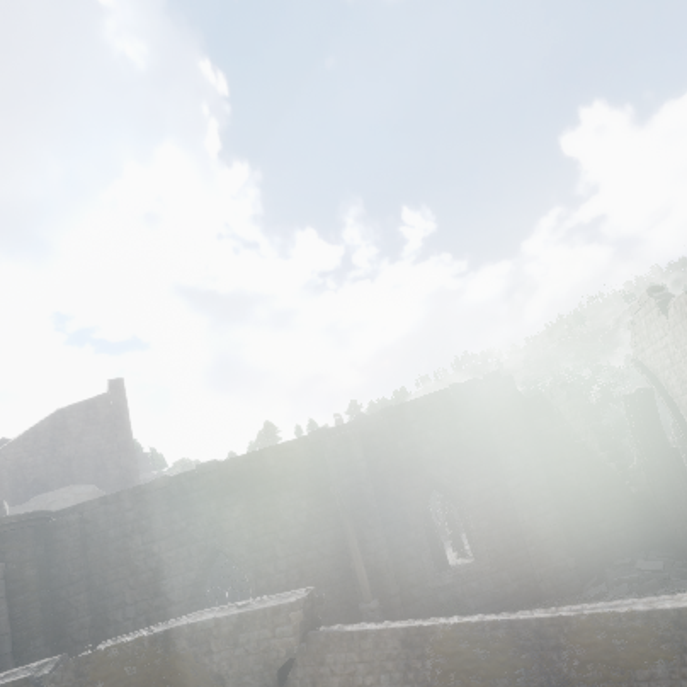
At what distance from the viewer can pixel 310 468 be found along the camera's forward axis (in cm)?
1874

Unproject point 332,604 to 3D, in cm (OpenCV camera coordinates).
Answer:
(-23, 836, 1746)

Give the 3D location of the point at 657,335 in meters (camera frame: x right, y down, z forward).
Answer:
(8.40, -0.16, 13.49)

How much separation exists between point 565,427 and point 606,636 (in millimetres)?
10965

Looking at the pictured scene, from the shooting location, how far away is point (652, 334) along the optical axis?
13.7 m

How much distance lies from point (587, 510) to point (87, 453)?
46.1 metres

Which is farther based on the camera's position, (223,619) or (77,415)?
(77,415)

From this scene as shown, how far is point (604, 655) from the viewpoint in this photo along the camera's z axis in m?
7.39

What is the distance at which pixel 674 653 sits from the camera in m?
7.16

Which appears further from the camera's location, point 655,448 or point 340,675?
point 655,448

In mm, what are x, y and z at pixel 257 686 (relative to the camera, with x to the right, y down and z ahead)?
(-1241, 5254, 8528)

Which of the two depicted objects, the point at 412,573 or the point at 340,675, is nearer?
the point at 340,675

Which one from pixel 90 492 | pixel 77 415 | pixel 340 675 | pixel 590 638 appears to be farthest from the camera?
pixel 77 415

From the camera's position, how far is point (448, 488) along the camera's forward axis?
17.9 m

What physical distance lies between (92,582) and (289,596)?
12.6 metres

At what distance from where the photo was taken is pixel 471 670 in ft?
25.6

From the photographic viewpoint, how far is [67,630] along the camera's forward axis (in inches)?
725

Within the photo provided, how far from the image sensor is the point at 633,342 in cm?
1497

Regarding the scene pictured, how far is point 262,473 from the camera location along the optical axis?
1899cm

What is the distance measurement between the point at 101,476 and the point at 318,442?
39.0 metres

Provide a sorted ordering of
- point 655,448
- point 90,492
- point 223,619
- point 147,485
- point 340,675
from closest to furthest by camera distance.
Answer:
1. point 340,675
2. point 223,619
3. point 655,448
4. point 147,485
5. point 90,492

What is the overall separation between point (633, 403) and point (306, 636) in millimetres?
12694

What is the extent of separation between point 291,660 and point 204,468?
1092 cm
